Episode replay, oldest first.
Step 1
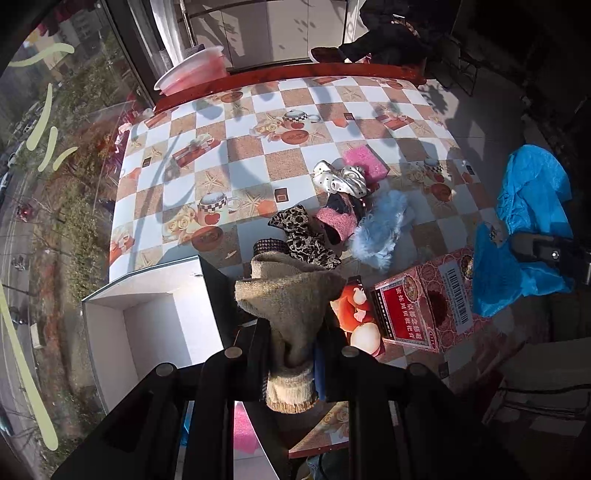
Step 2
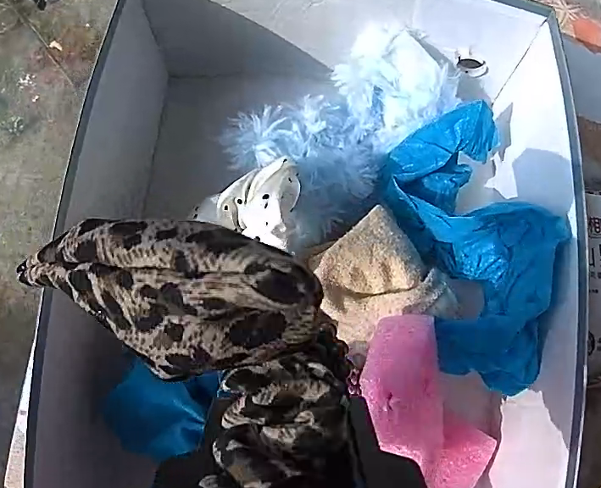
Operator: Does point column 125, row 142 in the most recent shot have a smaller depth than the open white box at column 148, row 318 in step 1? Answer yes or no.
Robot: yes
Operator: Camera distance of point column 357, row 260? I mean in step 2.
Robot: approx. 23.0 centimetres
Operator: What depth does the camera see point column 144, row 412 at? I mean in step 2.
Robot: approx. 20.5 centimetres
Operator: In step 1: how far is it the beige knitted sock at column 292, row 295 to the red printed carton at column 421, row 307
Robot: approx. 13.5 centimetres
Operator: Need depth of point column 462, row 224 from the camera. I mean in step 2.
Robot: approx. 23.9 centimetres
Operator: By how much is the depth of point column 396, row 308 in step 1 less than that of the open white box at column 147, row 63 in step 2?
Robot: 4.7 centimetres
